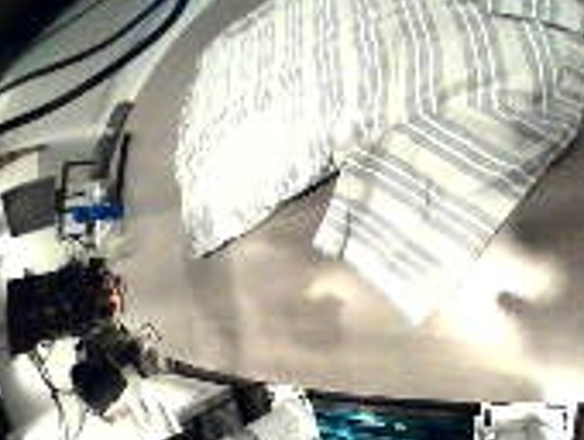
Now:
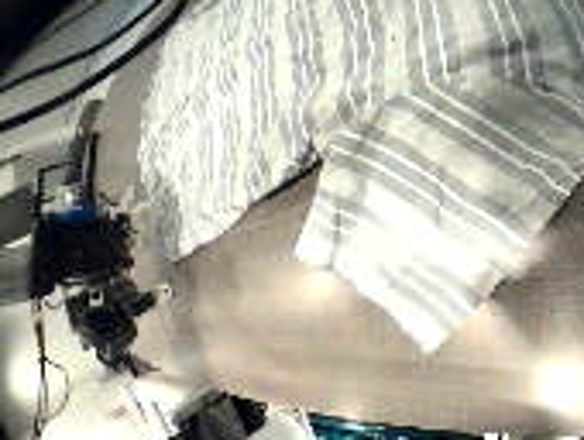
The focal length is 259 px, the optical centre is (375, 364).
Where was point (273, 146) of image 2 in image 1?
[300, 157]
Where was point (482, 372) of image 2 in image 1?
[464, 343]
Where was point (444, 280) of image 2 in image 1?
[430, 262]
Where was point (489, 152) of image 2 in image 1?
[464, 164]
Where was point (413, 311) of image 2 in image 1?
[405, 289]
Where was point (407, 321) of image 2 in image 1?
[399, 299]
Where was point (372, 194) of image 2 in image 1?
[376, 197]
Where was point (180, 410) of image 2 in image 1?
[185, 410]
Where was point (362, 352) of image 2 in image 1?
[363, 329]
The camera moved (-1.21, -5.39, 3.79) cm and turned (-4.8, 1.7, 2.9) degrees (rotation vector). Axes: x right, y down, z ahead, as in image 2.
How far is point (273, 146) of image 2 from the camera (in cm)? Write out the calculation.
In image 1: (300, 157)
Lens distortion: too large to triangulate
Depth by eye ≈ 18.6 cm
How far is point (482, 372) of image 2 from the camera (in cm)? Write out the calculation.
In image 1: (464, 343)
Lens distortion: small
With the camera's turn undone = (464, 343) rotated by (4.8, -1.7, -2.9) degrees = (455, 317)
Shift in y = 317 − 372 = -55 px
Pixels from centre = 317 − 364 = -47 px
Depth = (focal length × move down − pixels from centre × move ahead) ÷ shift = (259 × (-5.39) − (-47) × 3.79) ÷ (-55) = (-1396.01 − (-178.13)) ÷ (-55) = -1217.88 ÷ (-55) = 22.1 cm
